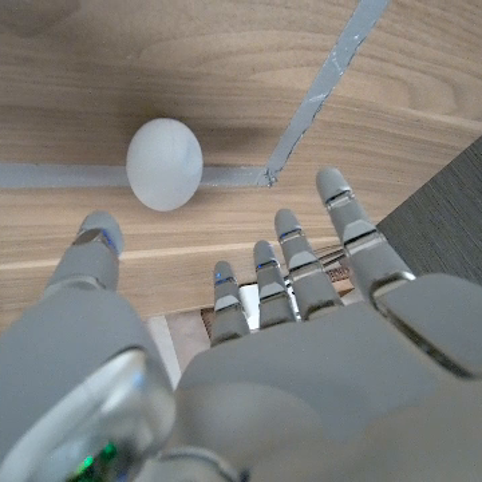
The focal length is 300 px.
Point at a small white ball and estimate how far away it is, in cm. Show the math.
Location: (165, 164)
Edge pixels: (126, 164), (202, 164)
Apparent size = 202 − 126 = 76 px
Actual size ≈ 4.2 cm
Distance = focal length × actual size / apparent size = 300 × 4.2 / 76 = 16.6 cm
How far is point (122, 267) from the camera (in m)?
0.304
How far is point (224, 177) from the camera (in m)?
0.242
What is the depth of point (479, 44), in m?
0.208
